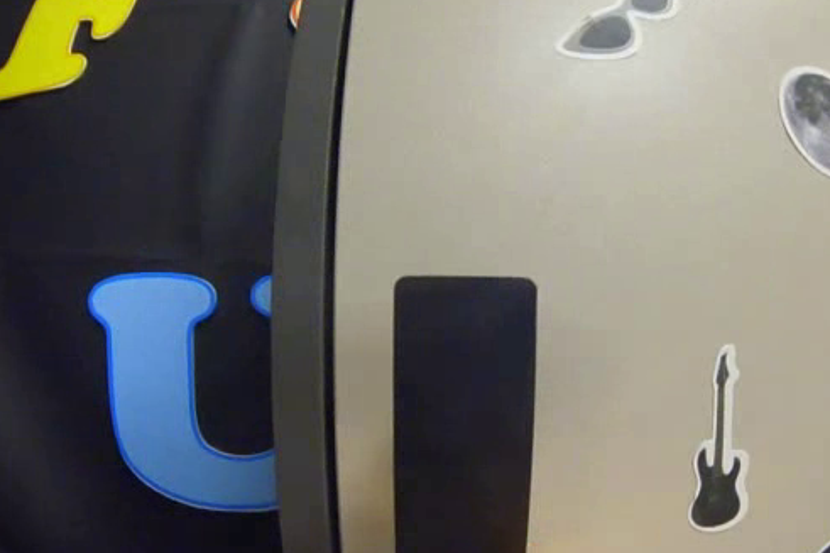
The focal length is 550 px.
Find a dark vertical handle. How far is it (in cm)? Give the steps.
Pixel: (464, 318)
Edge pixels: (396, 502), (528, 502)
Apparent span = 528 - 396 = 132 px
Actual span ≈ 2.7 cm
Distance = focal length · actual span / apparent span = 550 · 2.7 / 132 = 11.2 cm
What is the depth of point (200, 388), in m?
0.57
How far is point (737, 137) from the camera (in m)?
0.15
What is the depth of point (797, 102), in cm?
14.8
